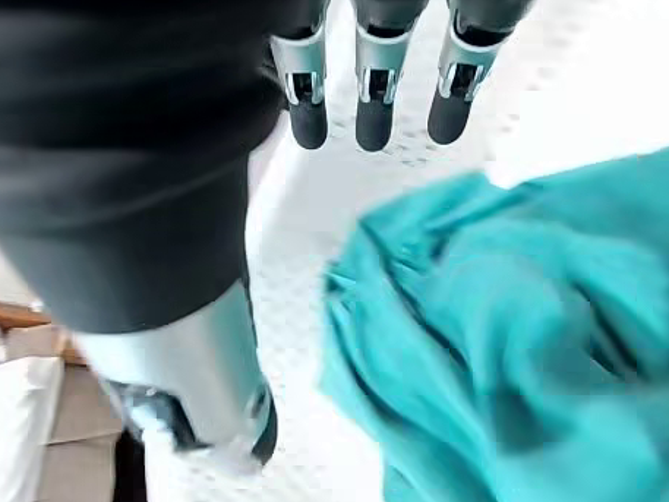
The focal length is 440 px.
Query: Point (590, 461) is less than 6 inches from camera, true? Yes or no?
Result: yes
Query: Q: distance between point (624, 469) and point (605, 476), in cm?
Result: 0.5 centimetres
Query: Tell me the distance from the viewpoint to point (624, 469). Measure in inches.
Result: 4.5 inches
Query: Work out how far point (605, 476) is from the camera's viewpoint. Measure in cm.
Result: 11.8 centimetres
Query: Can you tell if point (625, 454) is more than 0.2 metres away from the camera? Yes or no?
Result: no
